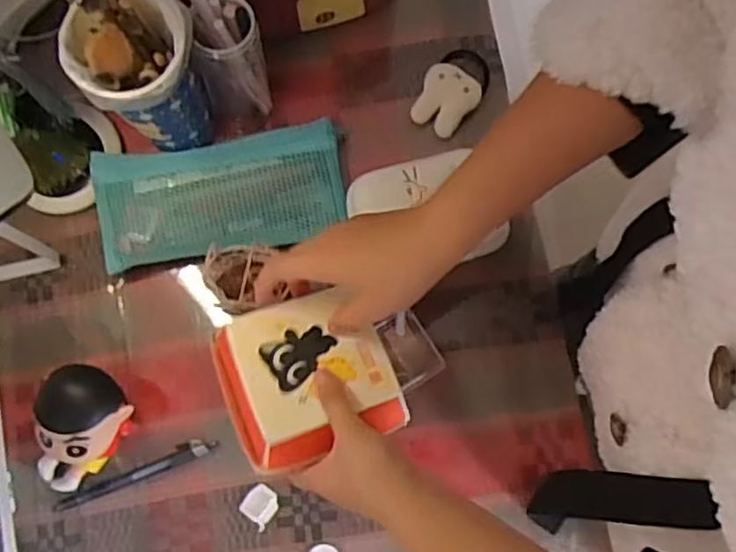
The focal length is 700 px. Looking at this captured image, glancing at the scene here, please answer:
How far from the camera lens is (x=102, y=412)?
517 mm

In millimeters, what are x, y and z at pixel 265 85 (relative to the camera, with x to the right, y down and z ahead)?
(-88, -164, 601)

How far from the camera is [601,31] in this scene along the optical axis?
0.338 meters

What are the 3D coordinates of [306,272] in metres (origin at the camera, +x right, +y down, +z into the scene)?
(-0.042, -0.002, 0.470)

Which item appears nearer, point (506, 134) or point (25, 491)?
point (506, 134)

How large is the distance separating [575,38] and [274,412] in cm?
30.4

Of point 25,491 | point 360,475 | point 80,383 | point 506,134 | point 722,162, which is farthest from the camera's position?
point 25,491

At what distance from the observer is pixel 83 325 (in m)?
0.599

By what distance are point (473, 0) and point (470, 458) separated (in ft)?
1.387

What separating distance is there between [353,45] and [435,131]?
11.0cm

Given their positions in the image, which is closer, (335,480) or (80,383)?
(335,480)

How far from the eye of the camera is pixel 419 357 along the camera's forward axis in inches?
23.06

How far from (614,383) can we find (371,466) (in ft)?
0.531

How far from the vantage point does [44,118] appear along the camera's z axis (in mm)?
550

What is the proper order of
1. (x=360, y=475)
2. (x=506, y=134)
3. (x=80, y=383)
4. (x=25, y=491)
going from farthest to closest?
1. (x=25, y=491)
2. (x=80, y=383)
3. (x=360, y=475)
4. (x=506, y=134)

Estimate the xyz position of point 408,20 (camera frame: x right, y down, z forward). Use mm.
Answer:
(37, -235, 640)

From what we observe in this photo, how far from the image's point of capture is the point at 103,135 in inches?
23.53

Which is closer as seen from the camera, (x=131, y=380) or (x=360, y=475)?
(x=360, y=475)

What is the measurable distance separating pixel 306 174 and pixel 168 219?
0.122 metres

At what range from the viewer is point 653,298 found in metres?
0.408

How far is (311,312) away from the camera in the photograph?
51.8 cm

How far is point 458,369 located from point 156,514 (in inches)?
10.82

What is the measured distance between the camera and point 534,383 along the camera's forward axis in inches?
23.26
